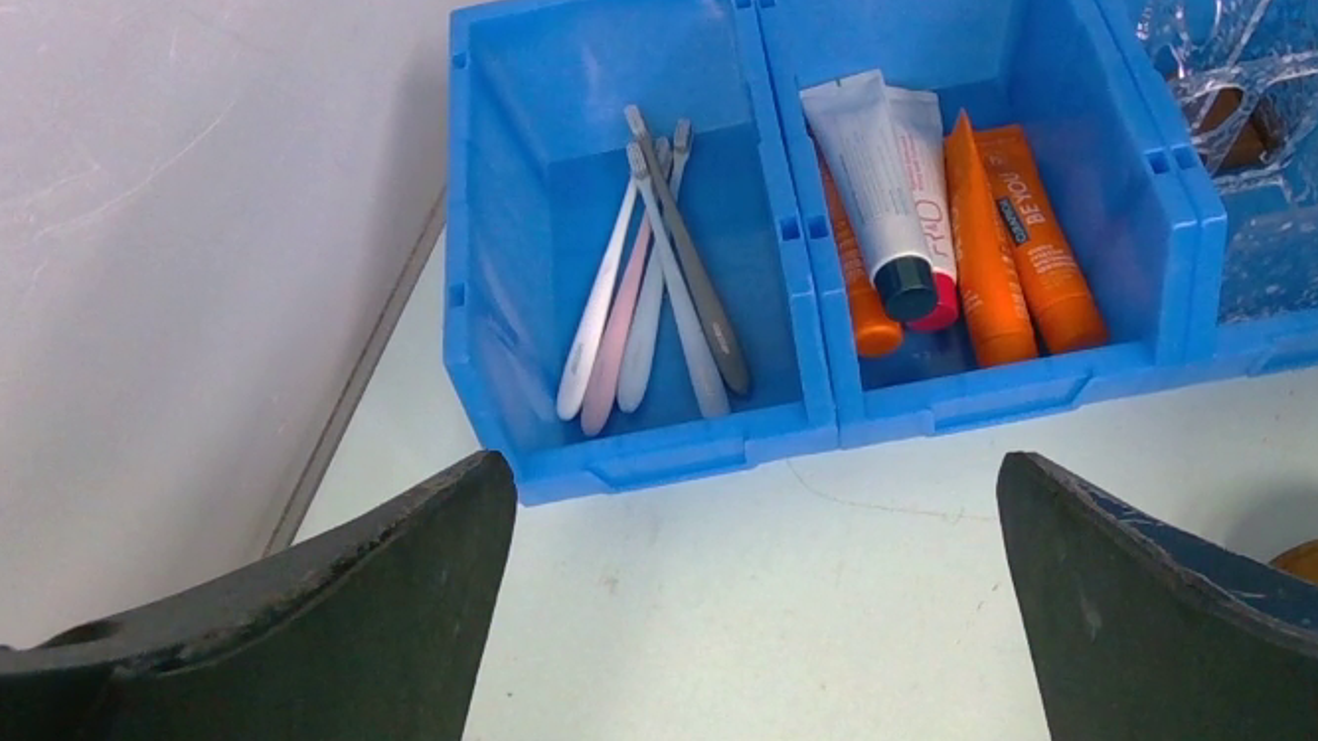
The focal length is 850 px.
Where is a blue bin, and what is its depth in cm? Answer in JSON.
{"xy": [641, 38], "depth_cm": 45.3}
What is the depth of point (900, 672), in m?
0.38
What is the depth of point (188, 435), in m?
0.42
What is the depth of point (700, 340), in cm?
44.3
